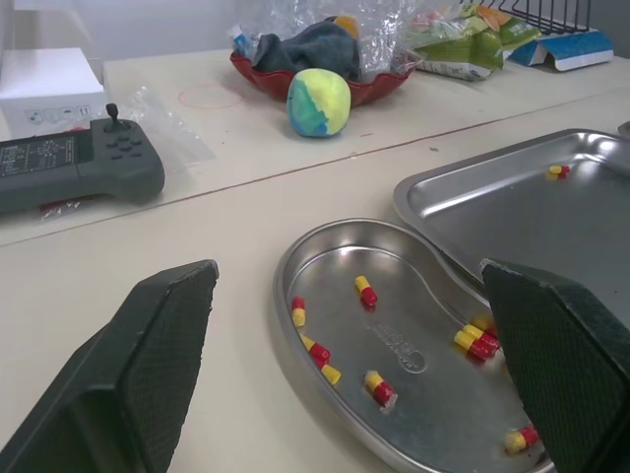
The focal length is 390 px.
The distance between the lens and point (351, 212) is 31.1cm.
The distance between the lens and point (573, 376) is 6.6cm.
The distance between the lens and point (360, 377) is 20.3cm.
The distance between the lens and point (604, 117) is 50.5cm.
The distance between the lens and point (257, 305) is 23.2cm.
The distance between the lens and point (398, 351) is 21.7cm.
